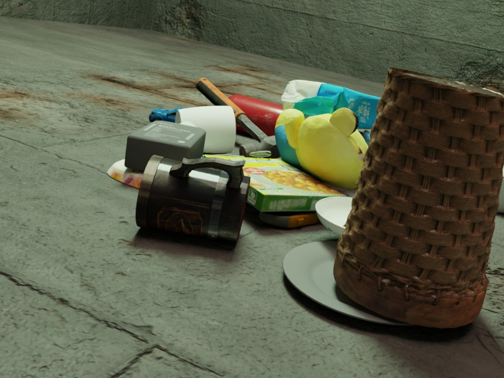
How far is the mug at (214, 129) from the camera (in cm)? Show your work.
Edges: (175, 121), (235, 121)
True size ≈ 10.4 cm
Apparent size = 235 - 175 = 60 px
Focal length ≈ 580 px
Depth = focal length × true size / apparent size = 580 × 10.4 / 60 = 100.5 cm
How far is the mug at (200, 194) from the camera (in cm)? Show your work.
Edges: (139, 187), (246, 204)
True size ≈ 11.7 cm
Apparent size = √((246 - 139)² + (204 - 187)²) = 108 px
Depth = focal length × true size / apparent size = 580 × 11.7 / 108 = 62.8 cm
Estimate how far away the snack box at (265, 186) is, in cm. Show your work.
Edges: (204, 155), (343, 195)
True size ≈ 19.6 cm
Apparent size = √((343 - 204)² + (195 - 155)²) = 145 px
Depth = focal length × true size / apparent size = 580 × 19.6 / 145 = 78.4 cm
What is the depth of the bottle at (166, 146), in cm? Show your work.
Edges: (125, 153), (205, 133)
True size ≈ 12.1 cm
Apparent size = √((205 - 125)² + (153 - 133)²) = 82 px
Depth = focal length × true size / apparent size = 580 × 12.1 / 82 = 85.6 cm
